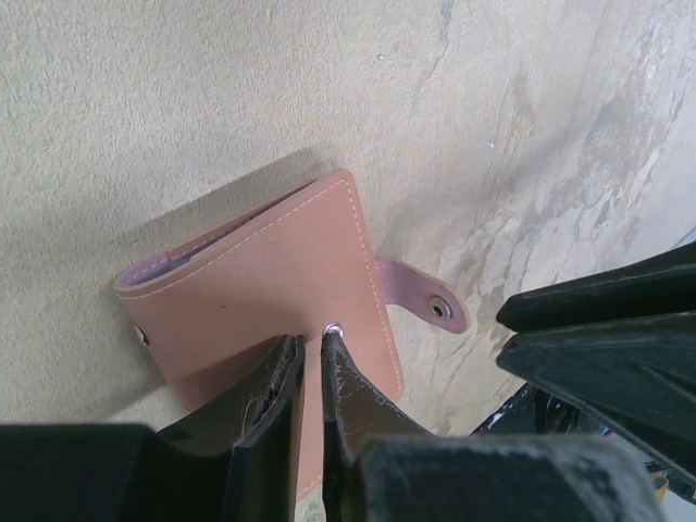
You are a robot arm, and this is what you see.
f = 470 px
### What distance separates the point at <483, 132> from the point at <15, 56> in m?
0.173 m

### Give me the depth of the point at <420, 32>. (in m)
0.168 m

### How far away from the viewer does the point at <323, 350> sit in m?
0.124 m

